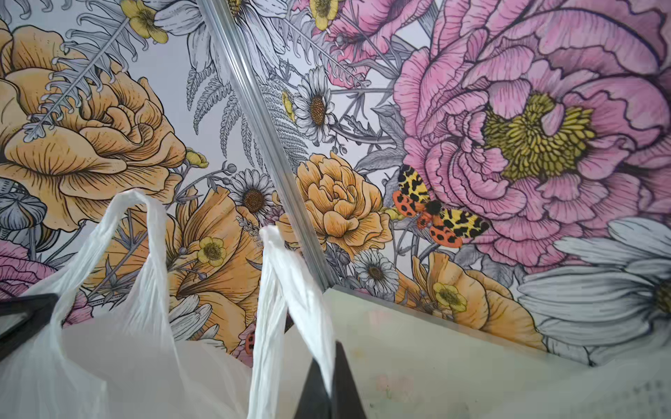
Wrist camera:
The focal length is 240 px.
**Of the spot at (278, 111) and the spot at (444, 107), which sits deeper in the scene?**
spot at (278, 111)

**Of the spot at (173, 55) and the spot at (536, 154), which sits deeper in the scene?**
spot at (173, 55)

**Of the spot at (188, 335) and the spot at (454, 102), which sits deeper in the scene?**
spot at (188, 335)

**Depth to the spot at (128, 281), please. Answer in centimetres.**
41.8

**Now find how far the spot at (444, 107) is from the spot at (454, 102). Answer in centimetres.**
1.3

